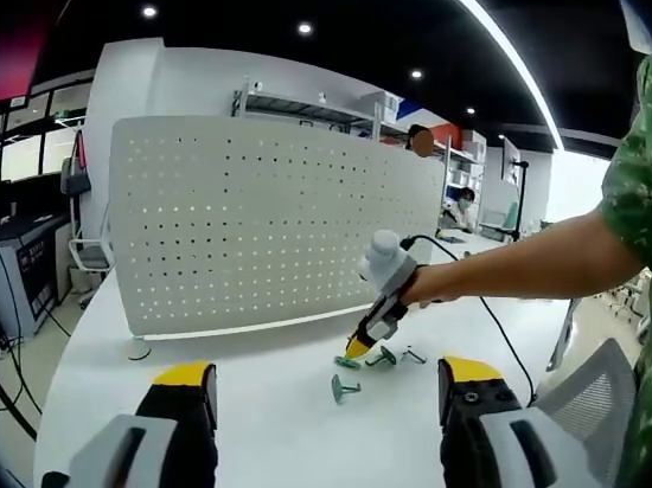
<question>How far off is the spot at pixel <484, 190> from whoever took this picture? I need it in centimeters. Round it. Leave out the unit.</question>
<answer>457</answer>
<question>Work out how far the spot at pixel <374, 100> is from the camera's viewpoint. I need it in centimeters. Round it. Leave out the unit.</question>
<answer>275</answer>
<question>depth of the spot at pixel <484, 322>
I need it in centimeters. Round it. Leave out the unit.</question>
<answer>52</answer>
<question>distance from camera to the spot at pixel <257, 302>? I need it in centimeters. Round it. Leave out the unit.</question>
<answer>43</answer>
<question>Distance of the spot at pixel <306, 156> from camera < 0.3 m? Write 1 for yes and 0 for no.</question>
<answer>0</answer>
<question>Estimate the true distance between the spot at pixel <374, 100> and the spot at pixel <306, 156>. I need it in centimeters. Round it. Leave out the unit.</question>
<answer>295</answer>
